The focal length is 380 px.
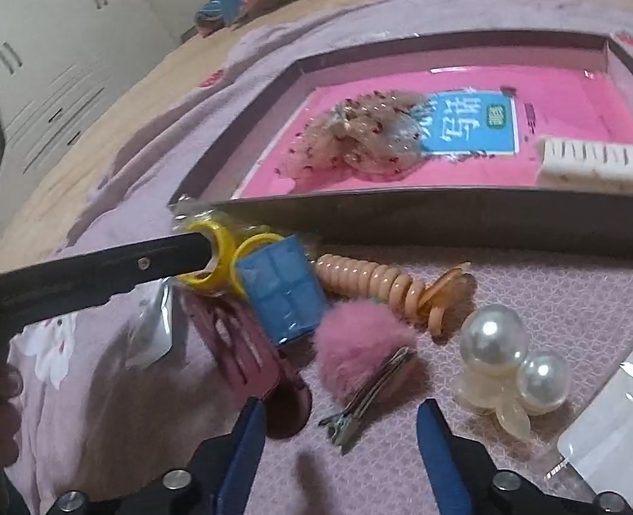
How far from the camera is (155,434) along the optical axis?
0.17 metres

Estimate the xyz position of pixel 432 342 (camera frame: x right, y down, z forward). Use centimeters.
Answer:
(4.7, 3.4, 14.4)

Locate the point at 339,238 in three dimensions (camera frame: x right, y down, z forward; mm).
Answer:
(12, -10, 194)

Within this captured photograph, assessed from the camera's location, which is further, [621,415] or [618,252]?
[618,252]

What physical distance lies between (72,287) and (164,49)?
3.01 m

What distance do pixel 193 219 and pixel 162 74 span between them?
117.8 centimetres

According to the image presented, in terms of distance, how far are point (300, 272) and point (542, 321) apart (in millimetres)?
104

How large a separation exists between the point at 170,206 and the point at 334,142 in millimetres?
111

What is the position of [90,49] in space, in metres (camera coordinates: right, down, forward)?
(-1.496, -1.447, 1.870)

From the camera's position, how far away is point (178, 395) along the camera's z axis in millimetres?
180

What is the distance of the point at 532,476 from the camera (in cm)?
9.4

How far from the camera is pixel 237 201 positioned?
0.20m

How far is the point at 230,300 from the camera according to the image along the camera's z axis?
196 mm

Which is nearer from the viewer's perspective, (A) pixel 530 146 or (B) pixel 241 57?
(A) pixel 530 146

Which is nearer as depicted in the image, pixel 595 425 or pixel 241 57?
pixel 595 425

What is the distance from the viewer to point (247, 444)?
92mm

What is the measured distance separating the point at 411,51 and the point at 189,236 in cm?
26.7

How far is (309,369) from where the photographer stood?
160 mm

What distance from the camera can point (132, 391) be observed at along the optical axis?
0.643ft

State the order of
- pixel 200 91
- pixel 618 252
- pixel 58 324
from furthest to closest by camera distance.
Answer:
1. pixel 200 91
2. pixel 58 324
3. pixel 618 252

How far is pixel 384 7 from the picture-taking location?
1.636 feet

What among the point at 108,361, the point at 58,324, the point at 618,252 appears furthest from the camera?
the point at 58,324

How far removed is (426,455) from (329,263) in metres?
0.10
